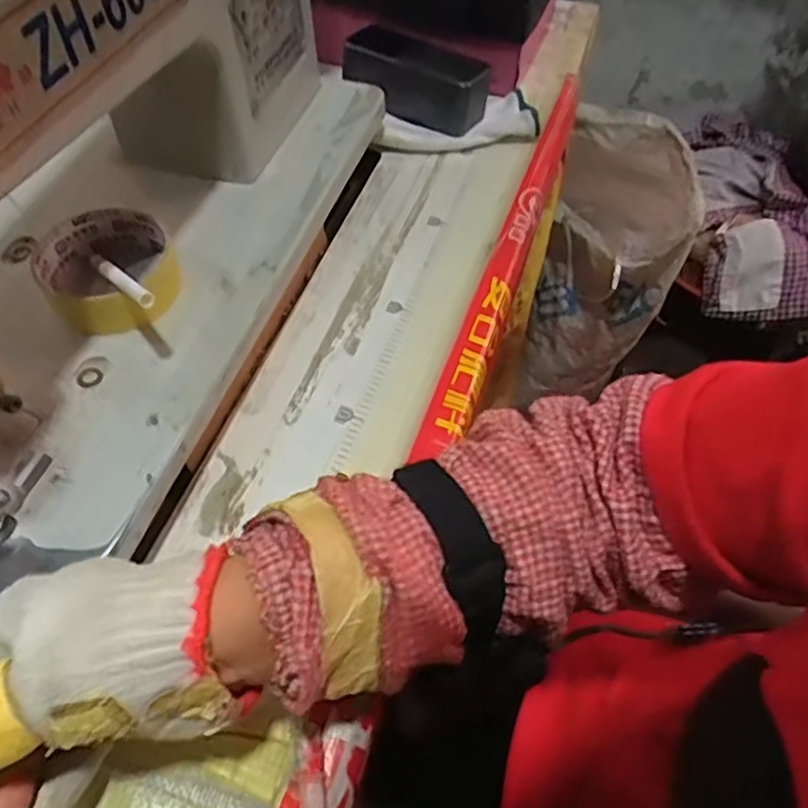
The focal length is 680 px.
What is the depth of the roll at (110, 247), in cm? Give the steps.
Edges: (31, 272), (182, 272)
True size ~ 9.2 cm
Size in pixels = 182 - 31 = 151 px
Depth = focal length * true size / size in pixels = 680 * 9.2 / 151 = 41.4 cm
